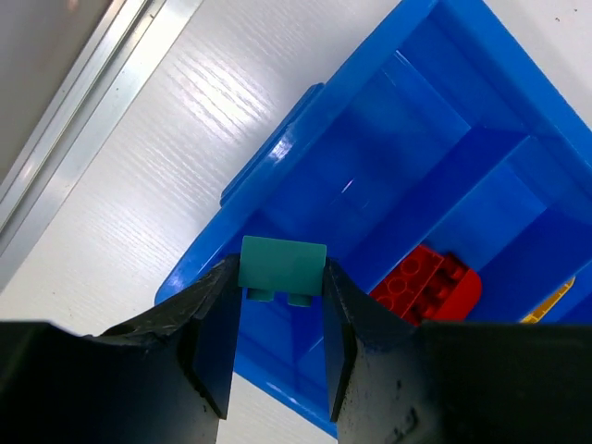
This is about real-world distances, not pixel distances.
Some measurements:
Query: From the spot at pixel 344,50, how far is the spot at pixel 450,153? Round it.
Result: My estimate is 9 centimetres.
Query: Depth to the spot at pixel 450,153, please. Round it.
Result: Roughly 23 centimetres from the viewpoint.
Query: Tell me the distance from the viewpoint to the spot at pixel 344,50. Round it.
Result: 22 centimetres or so.
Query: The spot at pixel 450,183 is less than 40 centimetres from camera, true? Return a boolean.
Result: True
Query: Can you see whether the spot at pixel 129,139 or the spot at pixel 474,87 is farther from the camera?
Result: It's the spot at pixel 129,139.
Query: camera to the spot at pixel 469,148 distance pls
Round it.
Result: About 22 centimetres from the camera.
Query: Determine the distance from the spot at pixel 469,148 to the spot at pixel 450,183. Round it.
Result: The distance is about 3 centimetres.
